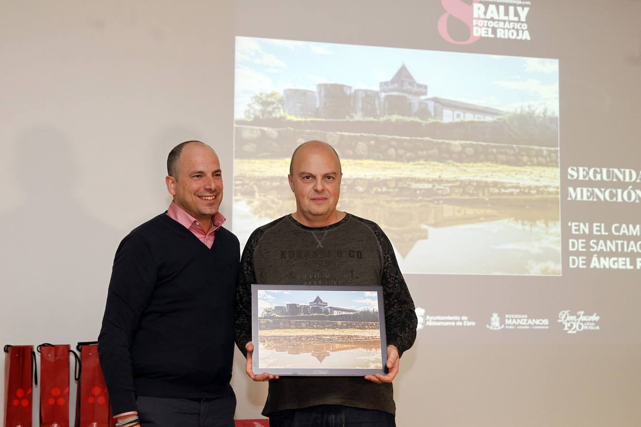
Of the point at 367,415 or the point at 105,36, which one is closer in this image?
the point at 367,415

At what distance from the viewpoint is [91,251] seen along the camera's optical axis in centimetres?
360

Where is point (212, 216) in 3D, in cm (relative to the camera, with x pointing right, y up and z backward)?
(-42, -1, -229)

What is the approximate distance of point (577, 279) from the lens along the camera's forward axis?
404cm

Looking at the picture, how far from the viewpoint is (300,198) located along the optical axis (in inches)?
84.8

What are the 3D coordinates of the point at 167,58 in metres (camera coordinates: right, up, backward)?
(-0.97, 0.98, -3.75)

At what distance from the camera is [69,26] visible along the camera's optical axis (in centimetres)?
366

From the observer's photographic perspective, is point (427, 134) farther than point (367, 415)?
Yes

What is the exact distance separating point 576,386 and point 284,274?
2801 millimetres

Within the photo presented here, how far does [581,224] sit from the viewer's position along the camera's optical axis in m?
4.09

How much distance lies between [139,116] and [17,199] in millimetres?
866

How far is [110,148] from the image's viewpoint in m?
3.64

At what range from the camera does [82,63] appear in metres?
3.66

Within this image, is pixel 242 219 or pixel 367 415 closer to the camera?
pixel 367 415

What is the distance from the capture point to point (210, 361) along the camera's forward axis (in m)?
2.12

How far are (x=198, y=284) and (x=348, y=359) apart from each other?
597 mm

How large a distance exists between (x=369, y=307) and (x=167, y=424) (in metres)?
0.80

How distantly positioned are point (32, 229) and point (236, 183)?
1239 millimetres

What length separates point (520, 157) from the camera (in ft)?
13.3

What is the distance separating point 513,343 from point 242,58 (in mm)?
2585

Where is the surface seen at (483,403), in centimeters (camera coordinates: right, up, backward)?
(107, -125, -389)
